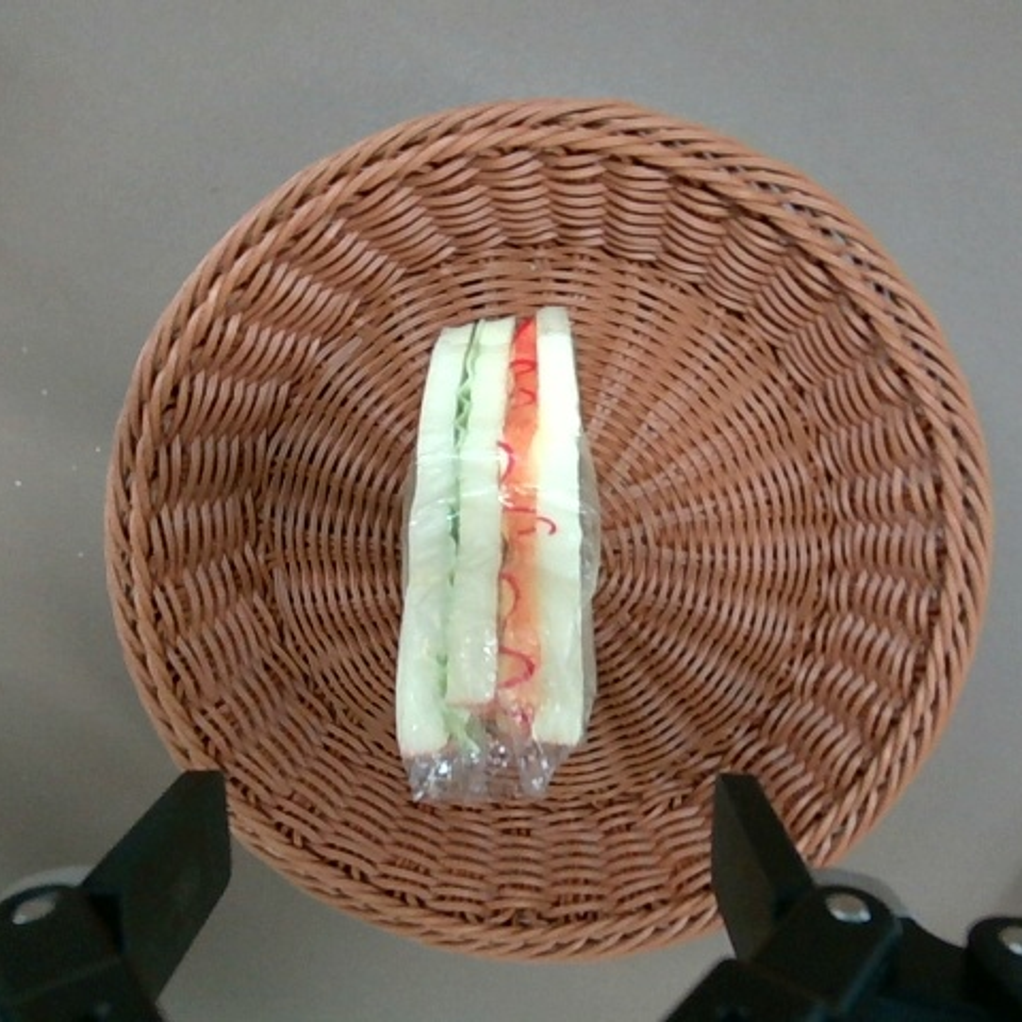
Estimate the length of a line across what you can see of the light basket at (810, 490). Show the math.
Actual span: about 29.3 cm
Edges: (163, 735), (934, 317)
Span in pixels = sqrt((934 - 163)^2 + (735 - 317)^2) = 877 px
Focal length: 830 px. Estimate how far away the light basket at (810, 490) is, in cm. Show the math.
Distance from the camera = focal length * actual span / span in pixels = 830 * 29.3 / 877 = 27.7 cm
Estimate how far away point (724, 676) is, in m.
0.321
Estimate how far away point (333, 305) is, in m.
0.291
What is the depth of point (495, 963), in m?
0.362
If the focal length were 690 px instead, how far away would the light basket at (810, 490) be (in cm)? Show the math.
Distance from the camera = focal length * actual span / span in pixels = 690 * 29.3 / 877 = 23.1 cm
